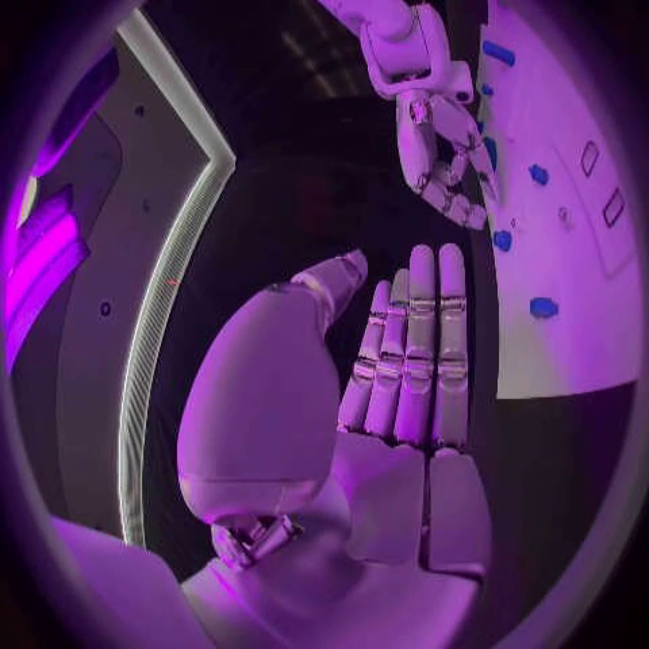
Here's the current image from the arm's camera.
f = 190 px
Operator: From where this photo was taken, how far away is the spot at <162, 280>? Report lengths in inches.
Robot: 34.6 inches or so.
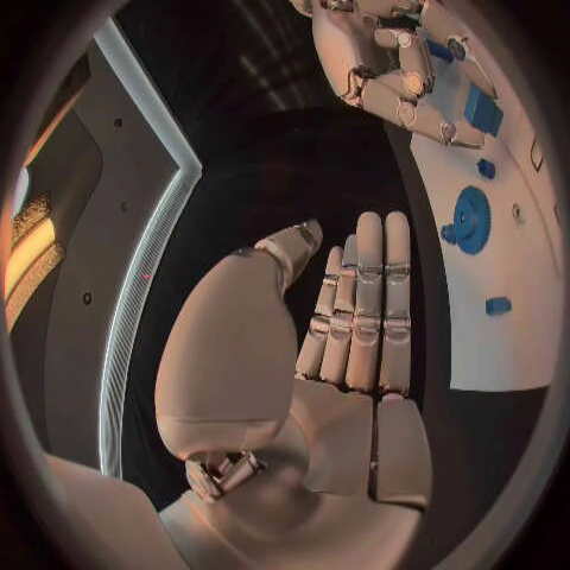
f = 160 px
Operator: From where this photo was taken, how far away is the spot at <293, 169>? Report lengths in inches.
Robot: 36.0 inches or so.
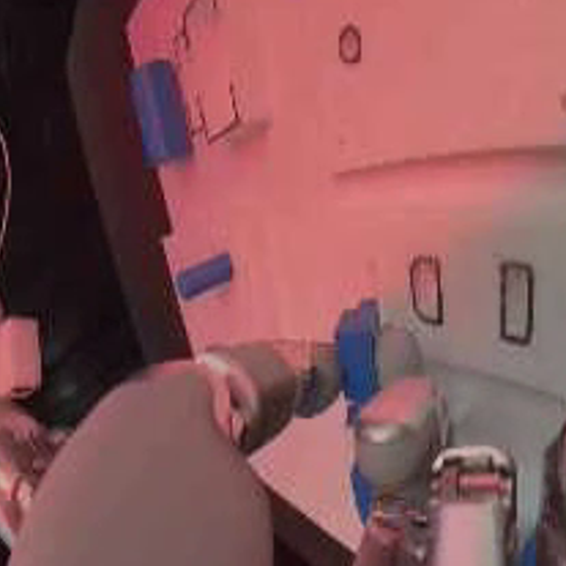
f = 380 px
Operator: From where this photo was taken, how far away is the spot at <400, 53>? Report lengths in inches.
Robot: 5.1 inches or so.
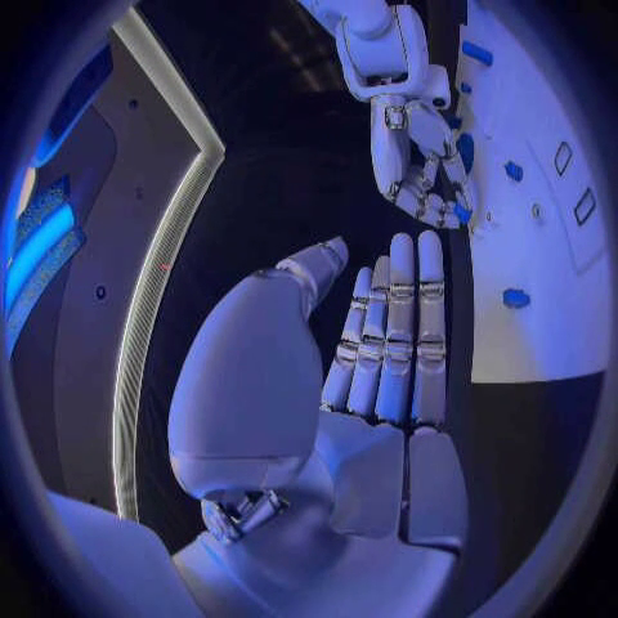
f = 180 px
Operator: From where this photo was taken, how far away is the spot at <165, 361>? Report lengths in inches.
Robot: 32.5 inches or so.
